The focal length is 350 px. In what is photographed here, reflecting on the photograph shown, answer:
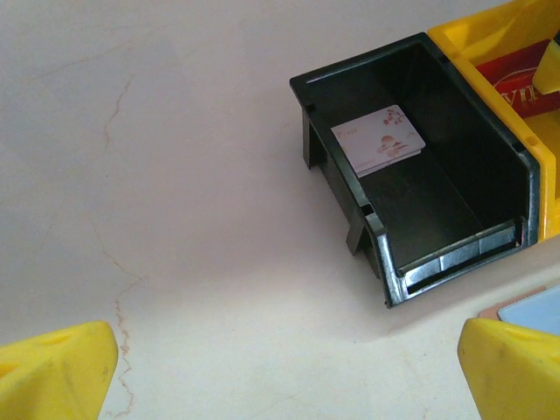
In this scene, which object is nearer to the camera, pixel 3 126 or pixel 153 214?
pixel 153 214

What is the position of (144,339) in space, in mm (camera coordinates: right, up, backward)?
(-108, -104, -272)

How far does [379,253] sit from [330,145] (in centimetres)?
8.1

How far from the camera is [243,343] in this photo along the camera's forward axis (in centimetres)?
26.4

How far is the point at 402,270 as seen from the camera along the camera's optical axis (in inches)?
9.13

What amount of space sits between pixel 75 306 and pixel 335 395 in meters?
0.223

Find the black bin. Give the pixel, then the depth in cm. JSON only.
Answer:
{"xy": [456, 254], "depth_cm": 23.5}

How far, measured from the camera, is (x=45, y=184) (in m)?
0.344

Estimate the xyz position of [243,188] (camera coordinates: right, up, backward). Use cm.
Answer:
(-3.4, 1.9, -32.1)

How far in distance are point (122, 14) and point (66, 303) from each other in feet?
1.210

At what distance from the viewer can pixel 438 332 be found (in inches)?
10.05

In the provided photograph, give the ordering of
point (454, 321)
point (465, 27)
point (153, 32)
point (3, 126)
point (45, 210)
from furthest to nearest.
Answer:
point (153, 32), point (3, 126), point (45, 210), point (465, 27), point (454, 321)

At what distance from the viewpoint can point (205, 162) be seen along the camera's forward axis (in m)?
0.337

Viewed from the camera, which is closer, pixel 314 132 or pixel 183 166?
pixel 314 132

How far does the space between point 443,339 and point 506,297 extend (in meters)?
0.061

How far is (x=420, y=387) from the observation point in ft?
0.793

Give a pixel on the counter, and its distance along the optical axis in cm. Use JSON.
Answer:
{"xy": [176, 176], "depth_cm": 33.3}

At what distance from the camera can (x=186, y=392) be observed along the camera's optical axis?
25.3 cm

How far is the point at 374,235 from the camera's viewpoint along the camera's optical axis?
210 mm
